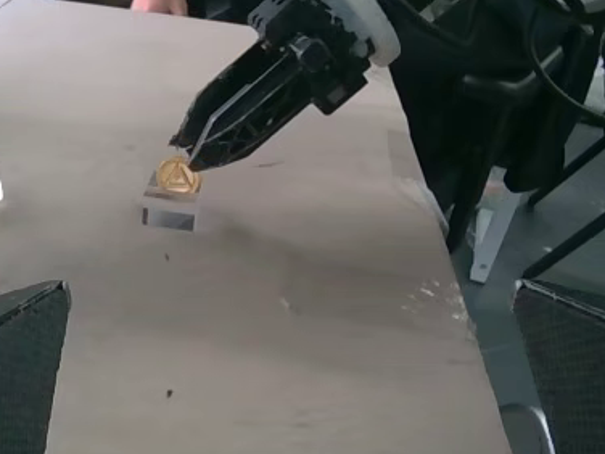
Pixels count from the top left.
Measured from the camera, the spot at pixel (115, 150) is 16 in away.
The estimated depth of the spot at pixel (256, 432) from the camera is 9 in.
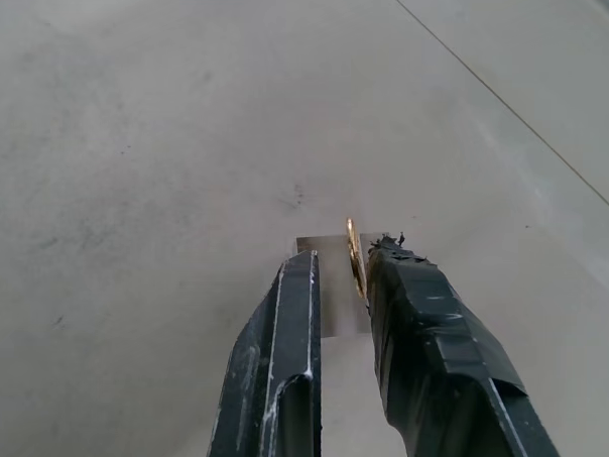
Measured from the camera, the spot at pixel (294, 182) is 5 in away.
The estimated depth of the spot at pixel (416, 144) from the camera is 6 in.
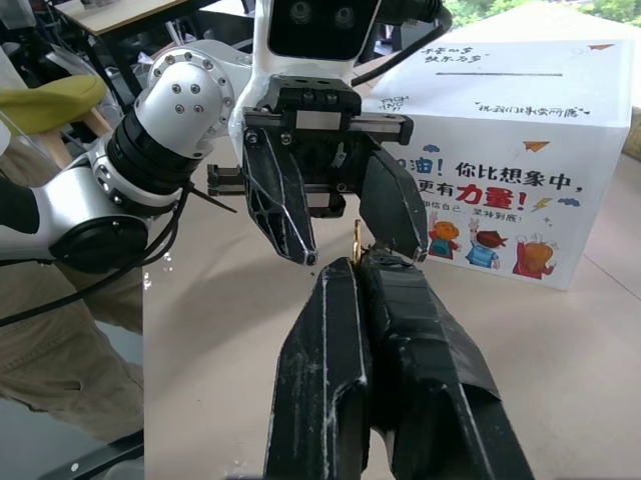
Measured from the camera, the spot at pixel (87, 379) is 25 in away.
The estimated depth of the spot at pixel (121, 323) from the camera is 32 in.
